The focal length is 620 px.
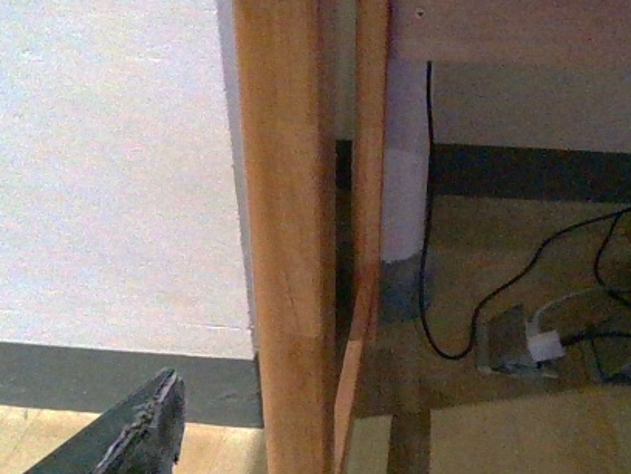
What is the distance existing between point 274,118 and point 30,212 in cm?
51.7

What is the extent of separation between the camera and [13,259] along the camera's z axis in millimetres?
736

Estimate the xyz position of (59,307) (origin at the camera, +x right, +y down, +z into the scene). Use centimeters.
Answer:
(-30.3, 8.5, 76.1)

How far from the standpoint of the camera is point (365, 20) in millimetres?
610

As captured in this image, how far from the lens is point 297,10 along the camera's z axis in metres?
0.25

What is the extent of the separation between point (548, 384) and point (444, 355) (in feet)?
0.53

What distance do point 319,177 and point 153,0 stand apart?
36.5 centimetres

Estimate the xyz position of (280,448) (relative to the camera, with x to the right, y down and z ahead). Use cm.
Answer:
(-2.1, 13.3, 38.5)

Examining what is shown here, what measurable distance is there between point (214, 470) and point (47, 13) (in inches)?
21.54

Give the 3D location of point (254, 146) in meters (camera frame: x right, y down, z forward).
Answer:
(-0.026, -0.040, 0.280)

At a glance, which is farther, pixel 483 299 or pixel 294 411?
pixel 483 299

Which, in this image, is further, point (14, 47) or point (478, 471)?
point (478, 471)

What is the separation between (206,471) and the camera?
0.79 m

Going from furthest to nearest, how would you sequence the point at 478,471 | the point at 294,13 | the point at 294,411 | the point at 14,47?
the point at 478,471, the point at 14,47, the point at 294,411, the point at 294,13

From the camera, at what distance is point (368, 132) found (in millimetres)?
688

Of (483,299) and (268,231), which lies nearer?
(268,231)

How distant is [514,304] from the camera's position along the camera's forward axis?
3.410ft

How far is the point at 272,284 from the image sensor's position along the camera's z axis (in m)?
0.32

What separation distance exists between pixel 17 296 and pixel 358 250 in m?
0.41

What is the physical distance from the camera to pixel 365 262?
2.614 feet

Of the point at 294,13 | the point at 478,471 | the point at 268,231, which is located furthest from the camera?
the point at 478,471

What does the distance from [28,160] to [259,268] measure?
44.9 cm

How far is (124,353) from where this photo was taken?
78.0 cm
